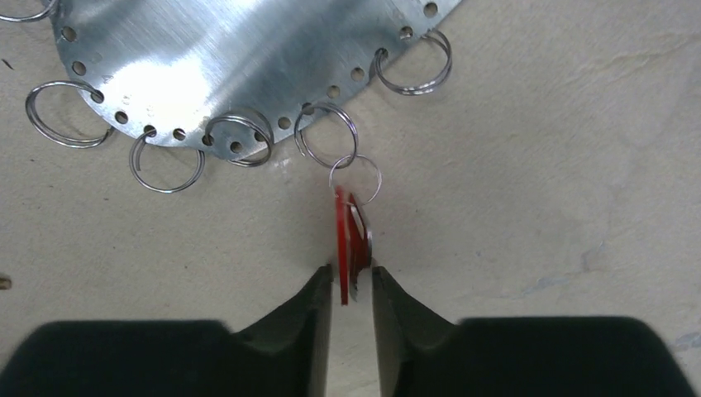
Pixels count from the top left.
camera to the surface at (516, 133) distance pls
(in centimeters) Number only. 12.9
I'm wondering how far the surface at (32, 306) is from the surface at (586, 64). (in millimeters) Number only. 246
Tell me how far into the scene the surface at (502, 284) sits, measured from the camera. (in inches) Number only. 6.3
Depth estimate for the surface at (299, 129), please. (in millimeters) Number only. 126
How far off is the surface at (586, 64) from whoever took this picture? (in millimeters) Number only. 119
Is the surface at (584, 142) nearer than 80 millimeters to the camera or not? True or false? false
